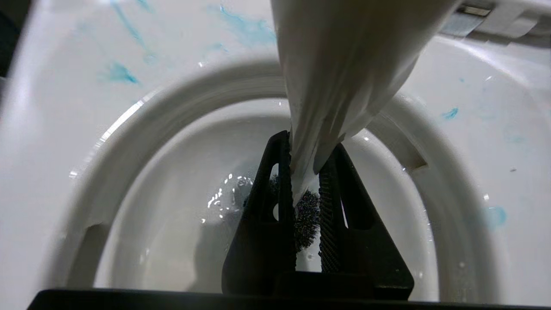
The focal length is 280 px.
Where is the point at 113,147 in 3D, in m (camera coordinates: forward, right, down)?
(0.175, -0.103, -0.005)

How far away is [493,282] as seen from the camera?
0.195 metres

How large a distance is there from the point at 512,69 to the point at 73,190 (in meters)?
0.334

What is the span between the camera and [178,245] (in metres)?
0.281

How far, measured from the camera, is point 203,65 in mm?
191

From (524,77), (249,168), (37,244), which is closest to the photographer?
(37,244)

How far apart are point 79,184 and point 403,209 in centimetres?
26.4

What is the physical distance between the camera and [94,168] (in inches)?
6.64

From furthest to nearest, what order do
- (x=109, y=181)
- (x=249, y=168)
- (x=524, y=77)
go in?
(x=249, y=168) > (x=524, y=77) > (x=109, y=181)

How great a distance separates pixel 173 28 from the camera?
192 mm

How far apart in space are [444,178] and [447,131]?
0.134 ft

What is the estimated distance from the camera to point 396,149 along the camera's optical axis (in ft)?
0.842

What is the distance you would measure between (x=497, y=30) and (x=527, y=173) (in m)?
0.115

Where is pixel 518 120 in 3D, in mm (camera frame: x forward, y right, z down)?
(218, 192, -28)

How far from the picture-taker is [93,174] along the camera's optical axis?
0.555 ft

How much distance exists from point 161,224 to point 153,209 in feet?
0.067

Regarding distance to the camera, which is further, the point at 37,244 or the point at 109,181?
the point at 109,181

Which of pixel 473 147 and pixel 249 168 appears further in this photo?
pixel 249 168

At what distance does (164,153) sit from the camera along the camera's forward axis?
0.777ft

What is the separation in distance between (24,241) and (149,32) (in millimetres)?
147

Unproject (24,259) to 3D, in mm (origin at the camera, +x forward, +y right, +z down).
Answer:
(152, -140, 58)

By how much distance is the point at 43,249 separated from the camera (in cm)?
15.4

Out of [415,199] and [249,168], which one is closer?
[415,199]
